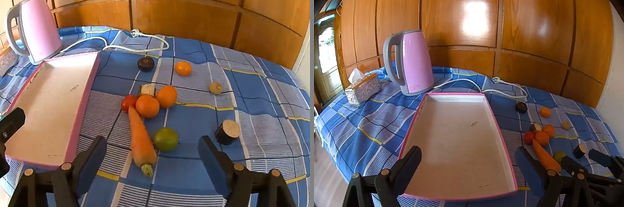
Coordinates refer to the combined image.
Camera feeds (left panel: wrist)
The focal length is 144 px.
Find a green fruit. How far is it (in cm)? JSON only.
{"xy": [166, 138], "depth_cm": 17.9}
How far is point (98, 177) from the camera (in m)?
0.15
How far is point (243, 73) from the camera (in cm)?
33.5
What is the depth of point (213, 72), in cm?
32.2
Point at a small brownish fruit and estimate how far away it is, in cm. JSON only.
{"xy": [215, 87], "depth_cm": 26.8}
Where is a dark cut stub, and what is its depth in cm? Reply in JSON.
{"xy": [227, 131], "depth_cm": 18.3}
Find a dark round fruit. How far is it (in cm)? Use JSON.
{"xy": [146, 63], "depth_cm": 32.4}
